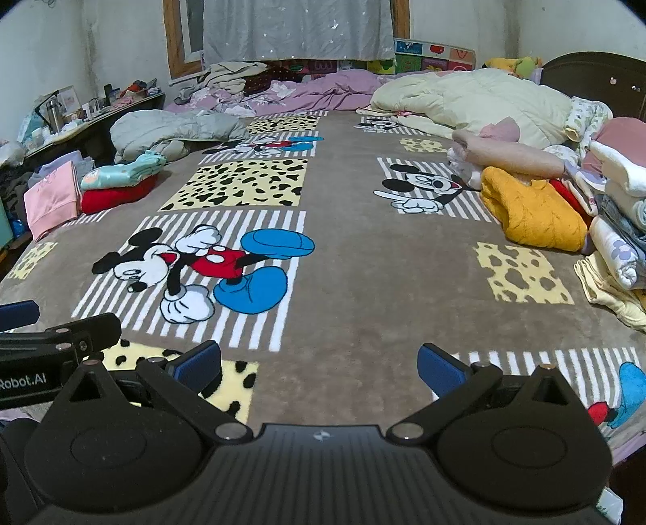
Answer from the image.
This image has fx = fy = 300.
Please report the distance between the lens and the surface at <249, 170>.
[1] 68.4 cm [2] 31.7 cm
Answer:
1
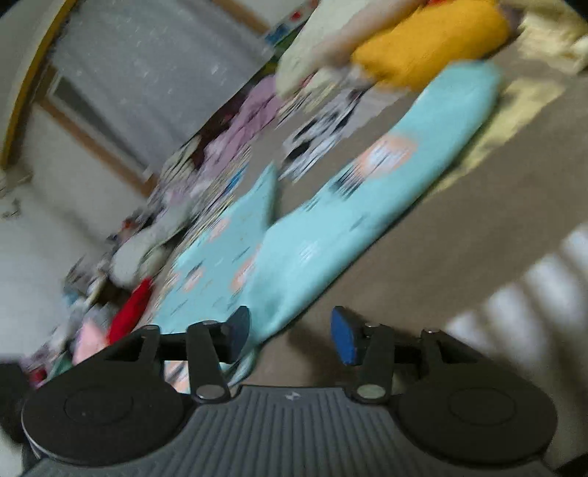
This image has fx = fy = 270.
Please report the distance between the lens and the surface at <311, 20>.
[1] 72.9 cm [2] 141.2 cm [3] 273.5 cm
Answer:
1
